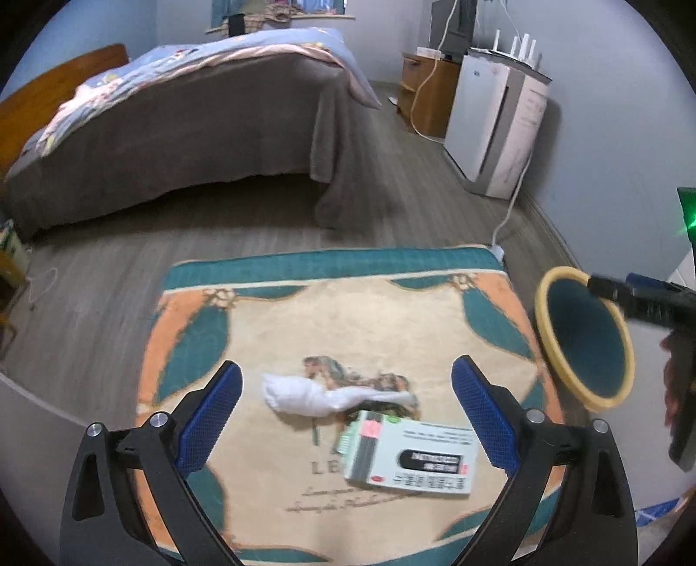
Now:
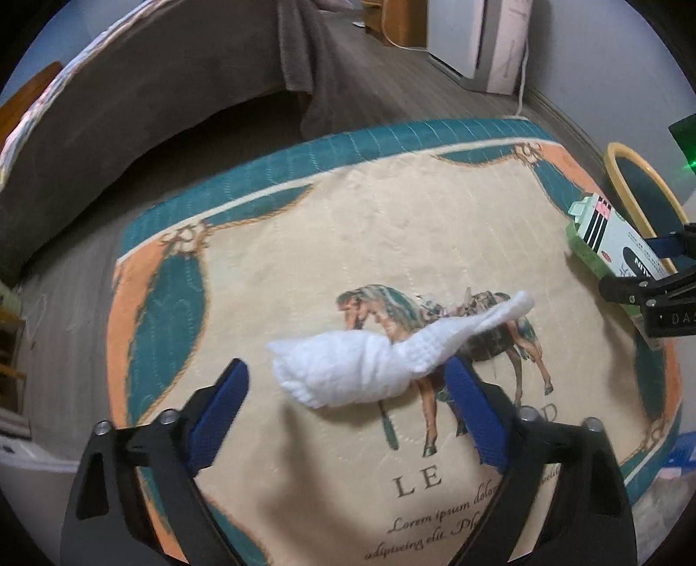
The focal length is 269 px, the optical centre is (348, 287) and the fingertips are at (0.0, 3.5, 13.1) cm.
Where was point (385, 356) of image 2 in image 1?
[318, 396]
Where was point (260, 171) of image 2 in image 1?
[275, 266]
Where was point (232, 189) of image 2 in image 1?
[255, 273]
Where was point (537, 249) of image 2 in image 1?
[439, 352]
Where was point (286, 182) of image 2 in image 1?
[290, 280]
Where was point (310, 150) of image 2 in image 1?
[310, 260]
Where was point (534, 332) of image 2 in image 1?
[418, 402]
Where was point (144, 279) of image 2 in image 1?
[186, 313]
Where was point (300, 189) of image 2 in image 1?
[298, 287]
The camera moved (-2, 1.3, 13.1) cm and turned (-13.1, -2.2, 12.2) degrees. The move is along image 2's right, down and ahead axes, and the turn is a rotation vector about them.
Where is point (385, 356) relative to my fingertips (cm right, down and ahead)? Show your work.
Same point in image 1: (318, 396)
Lens distortion: small
With the camera's turn undone = (318, 396) rotated by (13.1, 2.2, -12.2) degrees = (346, 332)
Parallax in x = 346 - 385 = -39 px
Pixels from centre = 346 - 348 = -2 px
Depth = (focal length * move right - pixels from centre * move ahead) / parallax = (269 * (-2) - (-2) * 13.1) / (-39) = (-538 - (-26.2)) / (-39) = -511.8 / (-39) = 13.1 cm
Right of the camera = (x - centre x) * depth / focal length = (385 - 348) * 13.1 / 269 = 1.8 cm
Down from the camera = (y - centre y) * depth / focal length = (356 - 287) * 13.1 / 269 = 3.4 cm
Offset = (right, down, depth) - fingertips = (1.8, 3.4, 13.1) - (0.0, 3.5, 13.1) = (1.8, -0.1, 0.0) cm
Between the fingers? yes
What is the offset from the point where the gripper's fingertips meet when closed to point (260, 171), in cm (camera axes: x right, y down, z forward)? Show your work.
Same point in image 1: (275, 266)
Lens distortion: too large to triangulate
Estimated depth ≈ 20.4 cm
Right of the camera ≈ -7.5 cm
Down from the camera ≈ -9.9 cm
Offset = (right, down, depth) - fingertips = (-7.5, -9.9, 20.4) - (0.0, 3.5, 13.1) = (-7.5, -13.4, 7.3) cm
Between the fingers? no
